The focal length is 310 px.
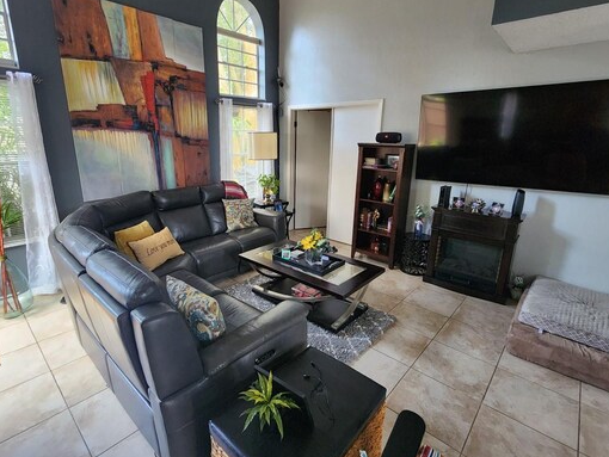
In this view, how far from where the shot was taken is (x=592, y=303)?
102 inches

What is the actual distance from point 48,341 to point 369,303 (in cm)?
272

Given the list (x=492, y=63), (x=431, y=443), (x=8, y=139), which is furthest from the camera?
(x=492, y=63)

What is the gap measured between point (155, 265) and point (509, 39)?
3.57 metres

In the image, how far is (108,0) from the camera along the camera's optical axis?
2911mm

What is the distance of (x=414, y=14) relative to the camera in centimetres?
340

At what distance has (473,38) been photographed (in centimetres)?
313

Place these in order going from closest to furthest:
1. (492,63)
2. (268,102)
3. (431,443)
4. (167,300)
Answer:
(167,300) → (431,443) → (492,63) → (268,102)

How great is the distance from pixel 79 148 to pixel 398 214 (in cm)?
346

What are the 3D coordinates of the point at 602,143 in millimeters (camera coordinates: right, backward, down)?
(2388, -2689, -693)

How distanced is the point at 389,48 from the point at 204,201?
2.83 meters

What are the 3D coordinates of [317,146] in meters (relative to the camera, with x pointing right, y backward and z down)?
(0.18, -5.10, -1.36)

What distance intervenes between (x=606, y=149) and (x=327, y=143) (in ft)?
11.0

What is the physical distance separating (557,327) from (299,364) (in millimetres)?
1919

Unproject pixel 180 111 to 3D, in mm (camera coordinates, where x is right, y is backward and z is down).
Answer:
(-1525, -3651, -1434)

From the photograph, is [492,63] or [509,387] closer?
[509,387]

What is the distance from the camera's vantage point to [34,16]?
2.52 metres

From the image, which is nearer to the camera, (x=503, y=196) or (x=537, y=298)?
(x=537, y=298)

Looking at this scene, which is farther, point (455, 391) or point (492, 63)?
point (492, 63)

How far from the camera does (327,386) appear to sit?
1.39 meters

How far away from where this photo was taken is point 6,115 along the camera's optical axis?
8.26ft

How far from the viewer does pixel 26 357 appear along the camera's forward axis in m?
2.16

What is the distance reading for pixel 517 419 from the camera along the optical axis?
75.9 inches
